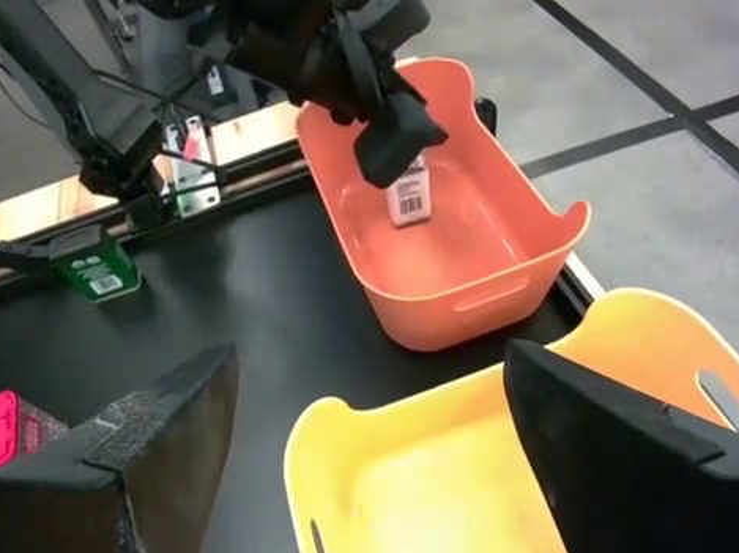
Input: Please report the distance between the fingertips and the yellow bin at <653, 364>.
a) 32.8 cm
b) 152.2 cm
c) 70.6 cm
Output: a)
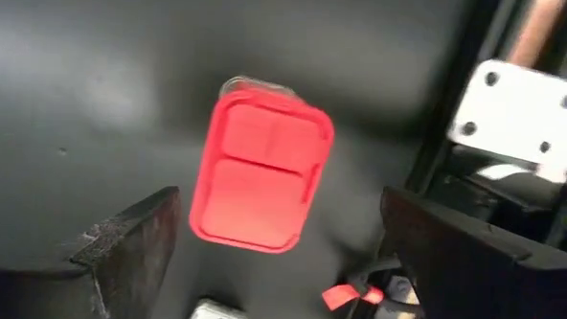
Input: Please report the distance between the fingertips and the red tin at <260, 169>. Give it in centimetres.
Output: 1.8 cm
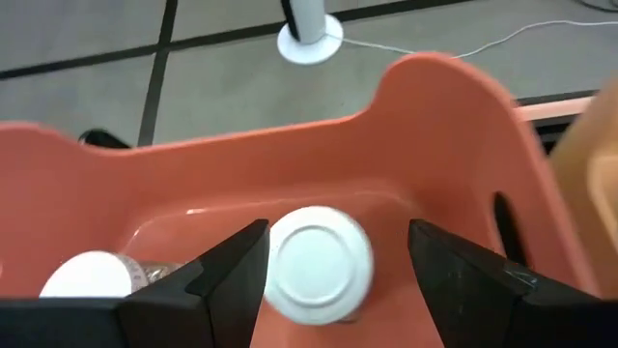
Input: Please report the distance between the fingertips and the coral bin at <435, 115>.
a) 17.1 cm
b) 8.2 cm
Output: b)
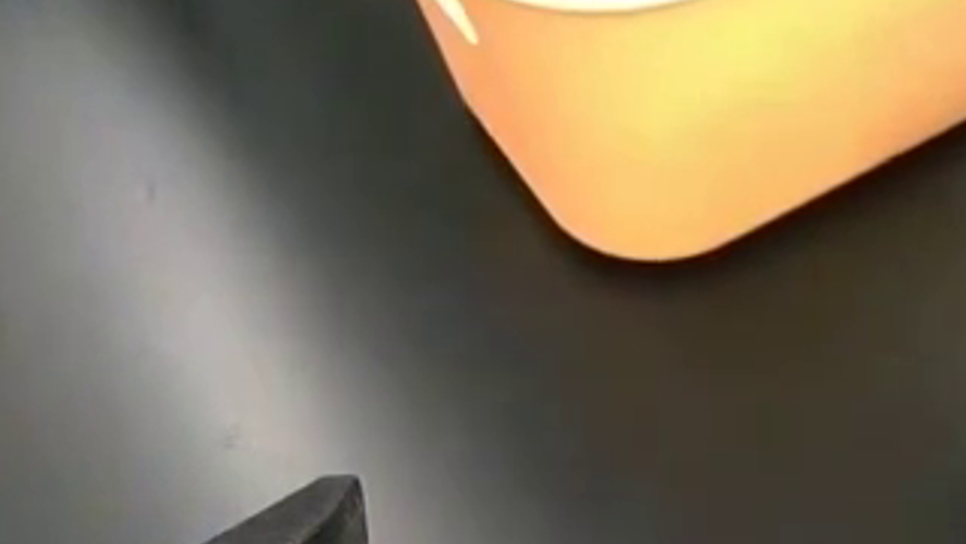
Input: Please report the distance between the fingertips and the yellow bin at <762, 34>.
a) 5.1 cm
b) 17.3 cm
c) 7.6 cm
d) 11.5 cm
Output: b)
